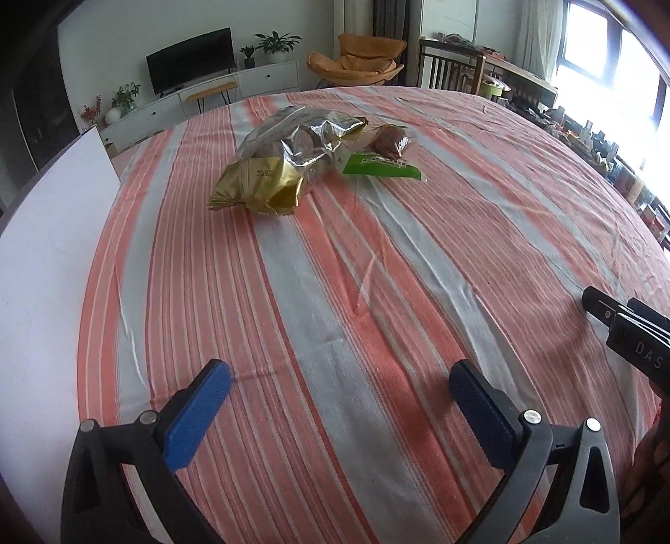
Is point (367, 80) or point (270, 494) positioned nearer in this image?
point (270, 494)

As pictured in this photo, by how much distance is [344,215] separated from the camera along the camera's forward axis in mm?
175

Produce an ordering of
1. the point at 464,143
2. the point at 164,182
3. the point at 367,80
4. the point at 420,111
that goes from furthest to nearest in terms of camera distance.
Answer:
the point at 367,80 > the point at 420,111 > the point at 464,143 > the point at 164,182

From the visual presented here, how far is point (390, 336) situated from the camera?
12.4 cm

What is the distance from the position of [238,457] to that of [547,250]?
0.826 feet

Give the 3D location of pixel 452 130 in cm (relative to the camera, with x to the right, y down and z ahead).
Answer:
(16.0, -22.2, 28.9)

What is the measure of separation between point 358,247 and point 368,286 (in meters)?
0.03

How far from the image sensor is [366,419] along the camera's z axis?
10.1 cm

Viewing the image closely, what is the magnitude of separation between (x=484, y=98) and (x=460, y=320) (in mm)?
788

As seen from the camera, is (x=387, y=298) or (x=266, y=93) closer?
(x=387, y=298)

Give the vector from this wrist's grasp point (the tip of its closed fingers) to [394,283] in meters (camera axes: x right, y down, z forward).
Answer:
(0.031, -0.037, 0.011)

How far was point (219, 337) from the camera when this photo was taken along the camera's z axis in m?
0.12

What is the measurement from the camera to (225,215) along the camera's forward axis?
179mm

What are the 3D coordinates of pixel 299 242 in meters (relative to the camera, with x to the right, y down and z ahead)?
(-0.025, -0.029, 0.160)

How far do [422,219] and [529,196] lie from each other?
15.2 cm

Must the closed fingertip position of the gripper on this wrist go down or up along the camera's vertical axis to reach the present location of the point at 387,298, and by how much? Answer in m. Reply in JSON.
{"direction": "up", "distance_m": 0.029}

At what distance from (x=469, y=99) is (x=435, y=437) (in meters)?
0.72

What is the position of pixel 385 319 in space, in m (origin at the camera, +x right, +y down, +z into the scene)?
(0.024, 0.016, 0.129)

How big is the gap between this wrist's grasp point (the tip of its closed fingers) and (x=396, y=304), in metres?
0.04

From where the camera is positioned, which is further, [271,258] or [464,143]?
[464,143]

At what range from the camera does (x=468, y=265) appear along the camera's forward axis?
0.15m

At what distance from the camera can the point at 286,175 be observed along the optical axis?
0.463ft

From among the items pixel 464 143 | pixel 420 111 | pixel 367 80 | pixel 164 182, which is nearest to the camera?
pixel 164 182

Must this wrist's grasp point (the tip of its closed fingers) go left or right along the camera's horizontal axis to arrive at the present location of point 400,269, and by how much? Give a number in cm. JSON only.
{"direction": "right", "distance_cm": 3.6}

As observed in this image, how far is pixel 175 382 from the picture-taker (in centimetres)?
10.7

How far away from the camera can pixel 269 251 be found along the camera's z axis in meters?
0.16

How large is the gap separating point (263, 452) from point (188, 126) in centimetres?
50.4
